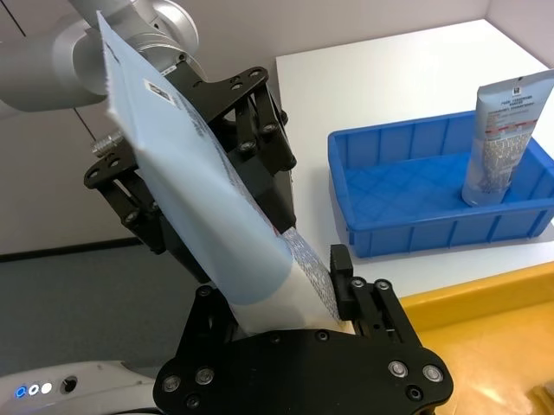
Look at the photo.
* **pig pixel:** no pig in this image
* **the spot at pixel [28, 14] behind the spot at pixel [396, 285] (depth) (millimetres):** 339
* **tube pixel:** [200, 200]
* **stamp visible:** no
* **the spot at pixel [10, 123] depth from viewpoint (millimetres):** 939
